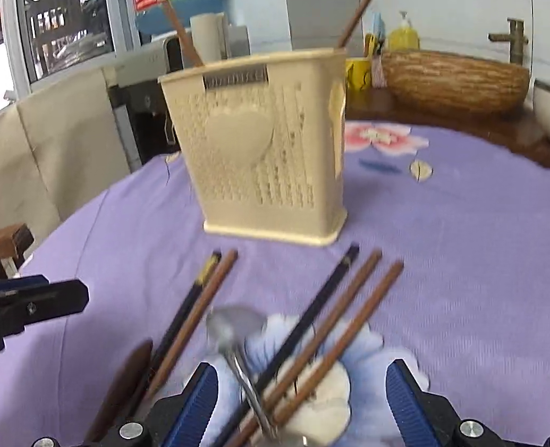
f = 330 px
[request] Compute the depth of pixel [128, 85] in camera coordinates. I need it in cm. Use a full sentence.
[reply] Pixel [128, 85] appears at a camera distance of 87.6cm.
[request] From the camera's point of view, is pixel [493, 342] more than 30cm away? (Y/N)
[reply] N
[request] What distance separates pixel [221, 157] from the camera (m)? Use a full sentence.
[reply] From the lens, pixel [221, 157] is about 0.260m away.
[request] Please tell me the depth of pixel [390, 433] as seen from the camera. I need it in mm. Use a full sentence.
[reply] From the lens, pixel [390, 433] is about 127mm away.
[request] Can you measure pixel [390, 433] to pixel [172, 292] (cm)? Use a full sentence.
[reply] In the real scene, pixel [390, 433] and pixel [172, 292] are separated by 19.0cm, point to point.
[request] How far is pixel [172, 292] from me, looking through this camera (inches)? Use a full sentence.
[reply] In this image, the depth of pixel [172, 292] is roughly 9.8in.
